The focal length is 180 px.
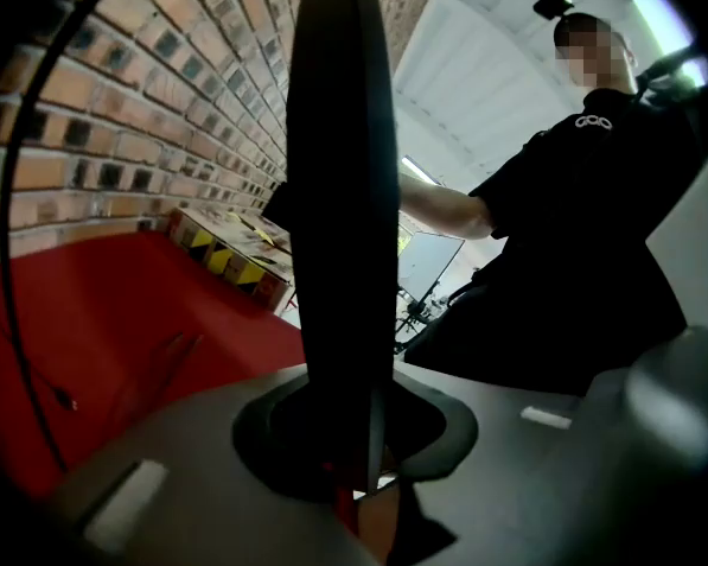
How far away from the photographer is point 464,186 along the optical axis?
2.744m

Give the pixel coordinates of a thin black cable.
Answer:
(8, 271)

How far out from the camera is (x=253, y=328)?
324mm

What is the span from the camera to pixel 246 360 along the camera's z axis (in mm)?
248

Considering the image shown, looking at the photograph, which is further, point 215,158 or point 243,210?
point 243,210

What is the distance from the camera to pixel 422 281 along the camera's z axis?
230.1 centimetres

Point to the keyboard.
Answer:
(342,210)

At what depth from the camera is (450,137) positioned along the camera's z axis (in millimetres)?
1863

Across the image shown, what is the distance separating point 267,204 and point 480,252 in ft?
11.987

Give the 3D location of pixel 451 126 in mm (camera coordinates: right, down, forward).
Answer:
(1282, -2034, 1683)

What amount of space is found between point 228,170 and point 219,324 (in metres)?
0.508

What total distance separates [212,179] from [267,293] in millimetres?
403

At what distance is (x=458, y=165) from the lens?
7.566 feet

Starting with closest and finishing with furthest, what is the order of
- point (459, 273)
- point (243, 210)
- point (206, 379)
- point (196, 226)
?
point (206, 379), point (196, 226), point (243, 210), point (459, 273)

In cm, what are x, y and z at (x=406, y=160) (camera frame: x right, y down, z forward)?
(88.9, -206.5, 259.1)

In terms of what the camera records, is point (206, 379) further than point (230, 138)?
No

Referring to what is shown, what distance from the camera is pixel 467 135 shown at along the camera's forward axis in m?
1.656

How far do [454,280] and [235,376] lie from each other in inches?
147.62

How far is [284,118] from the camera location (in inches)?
19.44
